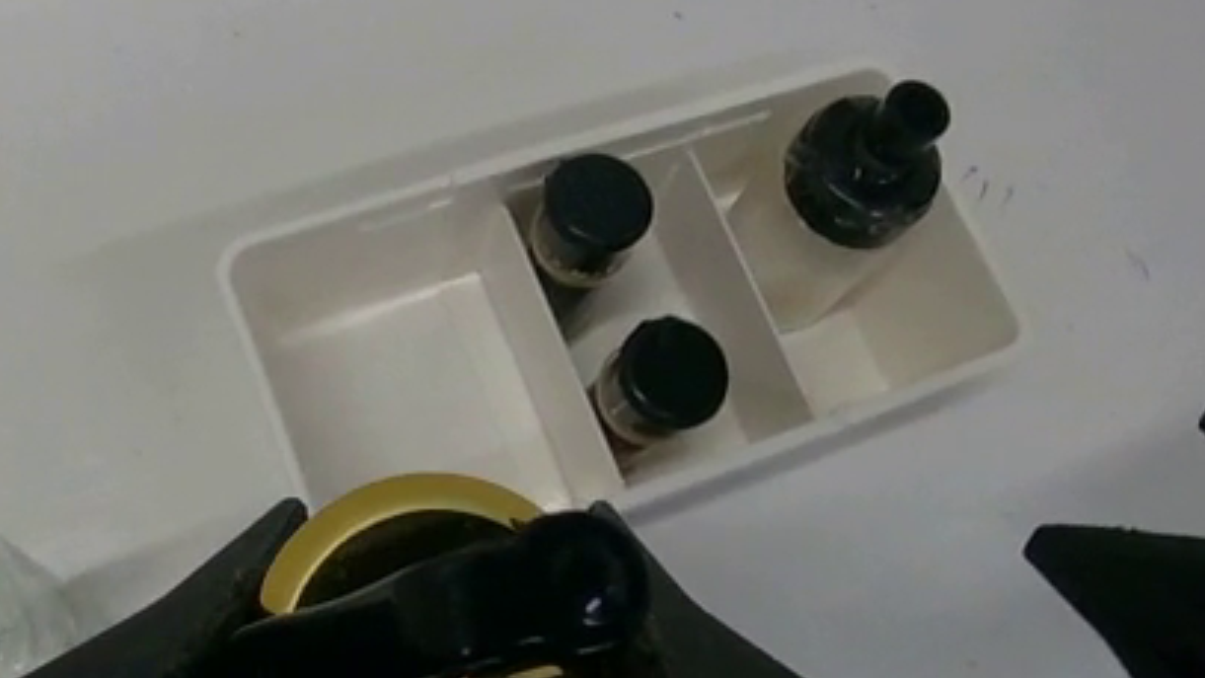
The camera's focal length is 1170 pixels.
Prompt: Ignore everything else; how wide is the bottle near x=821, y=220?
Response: 5.6 centimeters

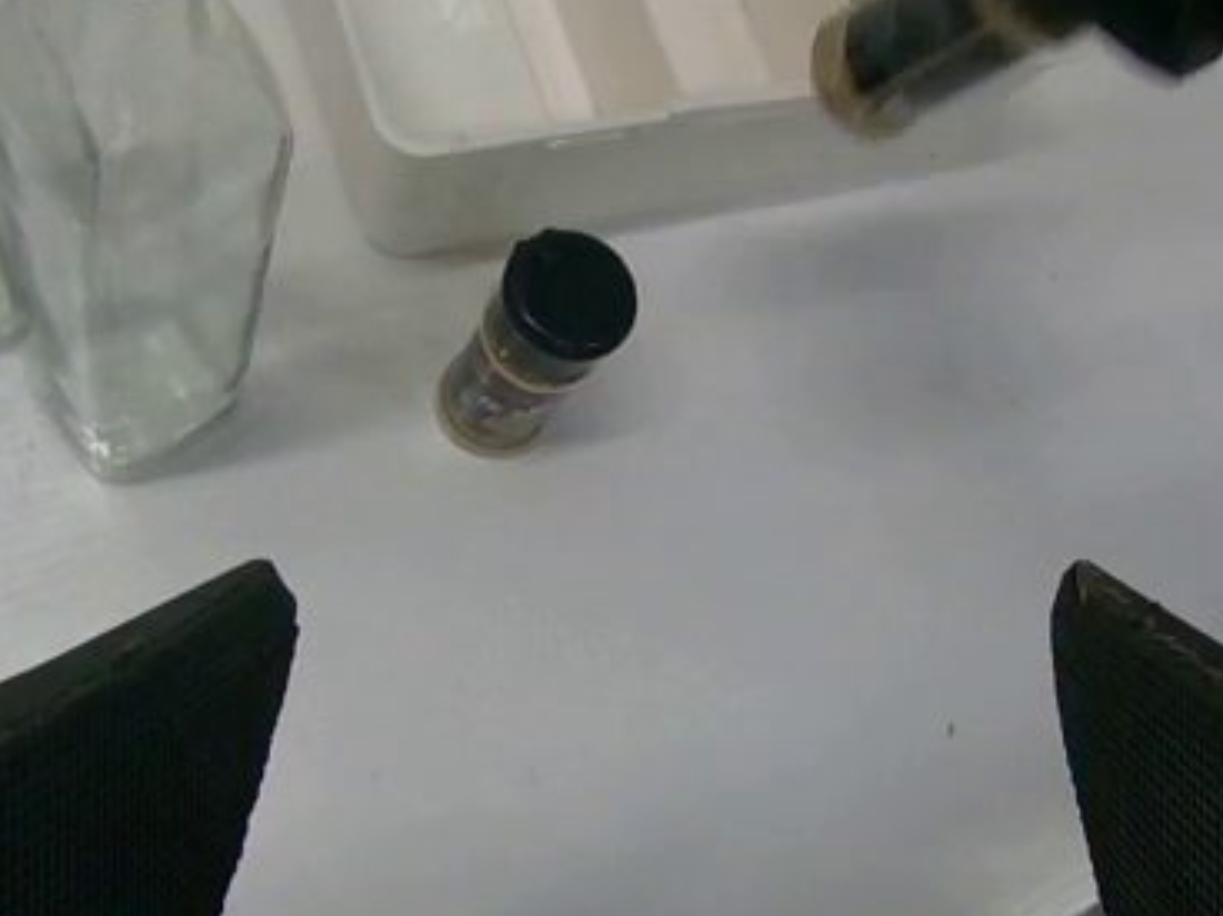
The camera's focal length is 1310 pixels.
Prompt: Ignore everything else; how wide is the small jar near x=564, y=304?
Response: 3.6 centimeters

